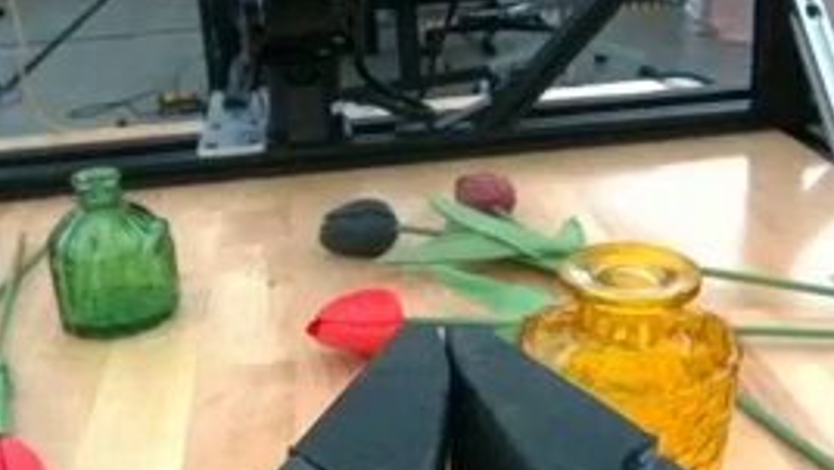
Operator: Is the green vase's width under 0.039 m?
Robot: no
Operator: Compute the depth of the maroon tulip at pixel 487,191 in camera coordinates. Answer in m. No need to be exact. Number only.
Robot: 0.63
Operator: How far is the green vase from me, looking through this camera, in m? No need to be exact. Number only.
Robot: 0.53
Operator: How far apart, point to point, are the maroon tulip at pixel 487,191 and the green vase at pixel 113,266, in m? No need to be exact. Number only.
Robot: 0.24
